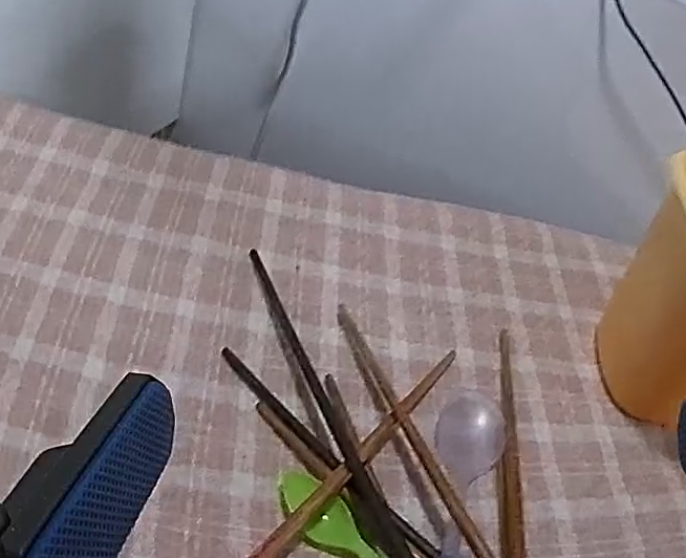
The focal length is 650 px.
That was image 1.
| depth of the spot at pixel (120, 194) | 0.381 m |
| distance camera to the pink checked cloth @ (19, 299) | 0.308 m |
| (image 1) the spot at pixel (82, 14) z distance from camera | 0.434 m |
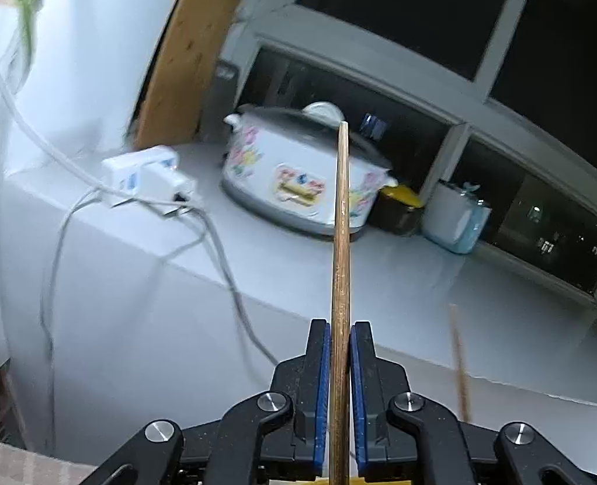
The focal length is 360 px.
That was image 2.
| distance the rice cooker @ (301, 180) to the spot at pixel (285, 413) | 0.433 m |
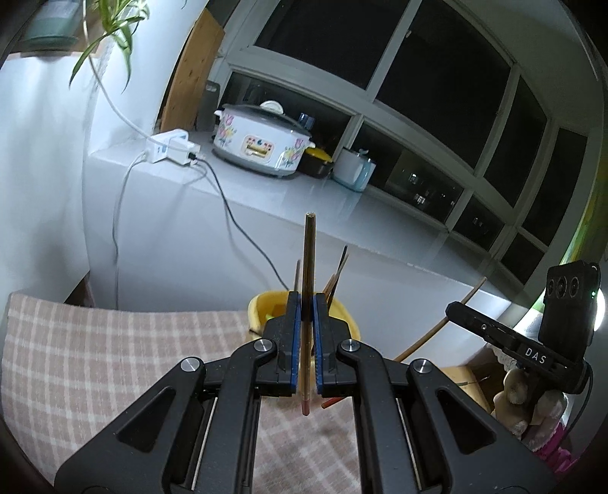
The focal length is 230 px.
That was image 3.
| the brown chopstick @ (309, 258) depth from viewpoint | 0.109 m |
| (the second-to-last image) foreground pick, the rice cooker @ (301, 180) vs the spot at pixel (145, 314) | the spot at pixel (145, 314) |
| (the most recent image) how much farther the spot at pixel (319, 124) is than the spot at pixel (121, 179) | 0.693 m |
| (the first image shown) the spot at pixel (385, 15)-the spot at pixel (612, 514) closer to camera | the spot at pixel (612, 514) |
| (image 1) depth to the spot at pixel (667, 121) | 0.451 m |
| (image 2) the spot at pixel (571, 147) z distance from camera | 0.892 m |
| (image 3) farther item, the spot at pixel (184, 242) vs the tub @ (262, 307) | the spot at pixel (184, 242) |
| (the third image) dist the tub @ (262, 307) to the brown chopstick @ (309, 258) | 0.211 m |
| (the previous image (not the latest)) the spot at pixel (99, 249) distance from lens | 0.331 m |
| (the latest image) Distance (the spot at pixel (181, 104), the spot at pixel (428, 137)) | 1.151 m |
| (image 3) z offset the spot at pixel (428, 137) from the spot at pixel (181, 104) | 0.432 m |
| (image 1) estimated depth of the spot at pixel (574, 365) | 0.376 m |
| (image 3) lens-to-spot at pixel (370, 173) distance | 0.914 m |
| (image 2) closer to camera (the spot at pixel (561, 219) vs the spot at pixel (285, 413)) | the spot at pixel (285, 413) |
